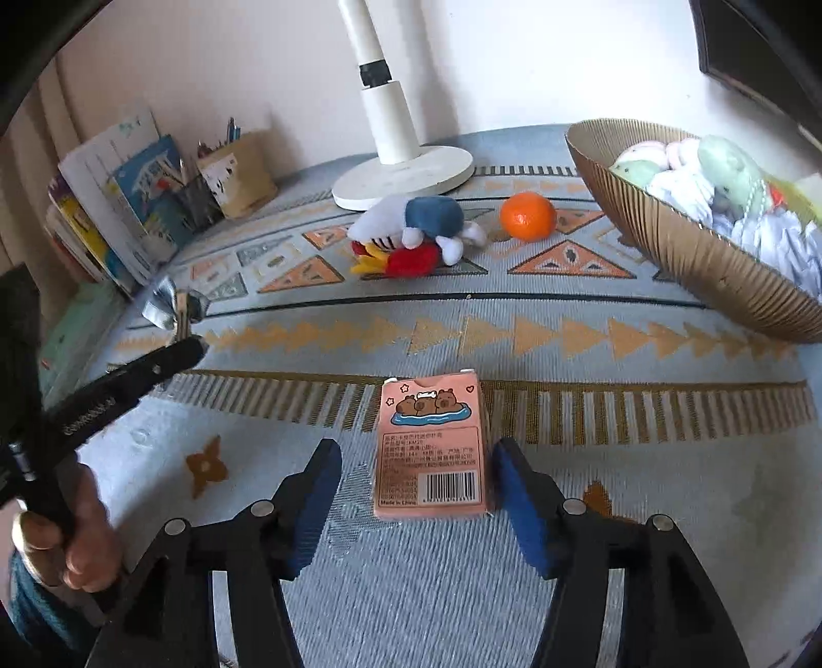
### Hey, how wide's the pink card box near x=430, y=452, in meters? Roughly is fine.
Approximately 0.04 meters.

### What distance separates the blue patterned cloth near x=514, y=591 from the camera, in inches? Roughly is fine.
Approximately 4 inches.

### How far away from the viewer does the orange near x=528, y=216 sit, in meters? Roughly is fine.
Approximately 0.18 meters.

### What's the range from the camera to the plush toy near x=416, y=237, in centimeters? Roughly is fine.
Approximately 19 centimeters.

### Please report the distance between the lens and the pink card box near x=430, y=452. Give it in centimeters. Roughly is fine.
Approximately 11 centimeters.

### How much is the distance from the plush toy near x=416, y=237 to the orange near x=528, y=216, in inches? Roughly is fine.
Approximately 3 inches.

